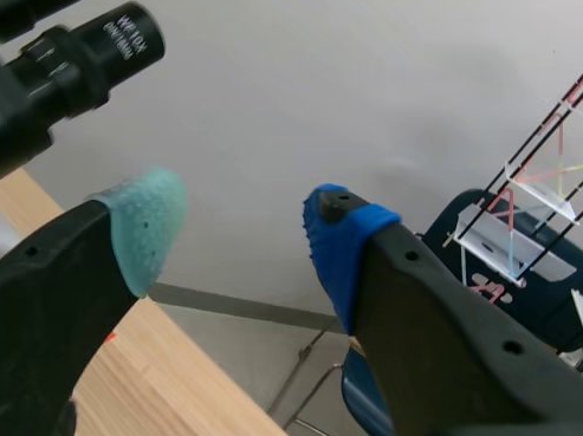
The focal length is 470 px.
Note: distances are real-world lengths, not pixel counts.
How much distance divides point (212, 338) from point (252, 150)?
27.47 inches

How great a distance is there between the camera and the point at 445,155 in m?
1.294

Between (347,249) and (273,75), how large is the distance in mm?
1030

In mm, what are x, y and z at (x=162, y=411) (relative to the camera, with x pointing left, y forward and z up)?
(126, 457, -189)

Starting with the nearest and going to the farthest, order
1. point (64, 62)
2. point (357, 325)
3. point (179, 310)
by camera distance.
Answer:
point (357, 325) → point (64, 62) → point (179, 310)

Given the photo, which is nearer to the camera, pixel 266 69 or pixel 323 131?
pixel 266 69

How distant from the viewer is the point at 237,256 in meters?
1.430

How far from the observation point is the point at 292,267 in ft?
4.920

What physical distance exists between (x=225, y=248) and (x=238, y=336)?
0.378m

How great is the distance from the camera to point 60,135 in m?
1.075

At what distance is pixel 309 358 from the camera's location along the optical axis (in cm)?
167.5

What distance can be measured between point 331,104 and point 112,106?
0.522 m

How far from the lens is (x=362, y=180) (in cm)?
130.6

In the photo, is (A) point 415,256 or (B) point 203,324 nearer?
(A) point 415,256

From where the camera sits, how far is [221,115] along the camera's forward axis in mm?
1108

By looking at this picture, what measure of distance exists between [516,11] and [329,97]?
472 millimetres

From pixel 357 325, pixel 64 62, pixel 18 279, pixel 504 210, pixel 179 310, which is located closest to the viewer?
pixel 18 279

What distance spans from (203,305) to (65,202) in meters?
0.575

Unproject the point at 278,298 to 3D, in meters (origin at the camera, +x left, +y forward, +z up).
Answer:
(0.045, 1.588, -0.271)

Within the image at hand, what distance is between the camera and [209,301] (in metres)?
1.556

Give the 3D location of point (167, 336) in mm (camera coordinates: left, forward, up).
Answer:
(140, 525, -133)

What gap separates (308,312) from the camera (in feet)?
5.455

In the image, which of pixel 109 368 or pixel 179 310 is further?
pixel 179 310
